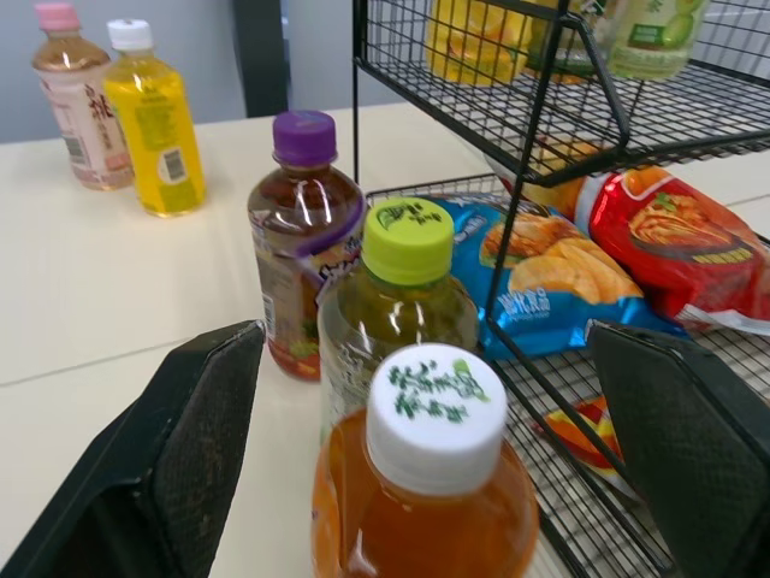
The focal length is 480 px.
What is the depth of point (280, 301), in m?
0.261
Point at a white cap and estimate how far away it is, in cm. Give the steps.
Pixel: (437, 412)
Edge pixels: (426, 494), (445, 345)
Size in pixels = sqrt((445 - 426)**2 + (494 - 345)**2) = 150 px
Actual size ~ 2.9 cm
Depth = focal length * actual size / size in pixels = 480 * 2.9 / 150 = 9.3 cm
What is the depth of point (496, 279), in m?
0.214
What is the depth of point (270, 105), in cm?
77.9
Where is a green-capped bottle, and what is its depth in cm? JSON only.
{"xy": [402, 300], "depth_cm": 16.2}
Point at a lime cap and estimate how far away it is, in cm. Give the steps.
Pixel: (407, 231)
Edge pixels: (363, 241), (452, 241)
Size in pixels = 452 - 363 = 89 px
Actual size ~ 2.9 cm
Depth = focal length * actual size / size in pixels = 480 * 2.9 / 89 = 15.6 cm
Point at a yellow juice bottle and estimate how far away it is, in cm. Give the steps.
Pixel: (142, 87)
Edge pixels: (122, 125), (186, 105)
Size in pixels = sqrt((186 - 122)**2 + (125 - 105)**2) = 67 px
Actual size ~ 5.3 cm
Depth = focal length * actual size / size in pixels = 480 * 5.3 / 67 = 38.0 cm
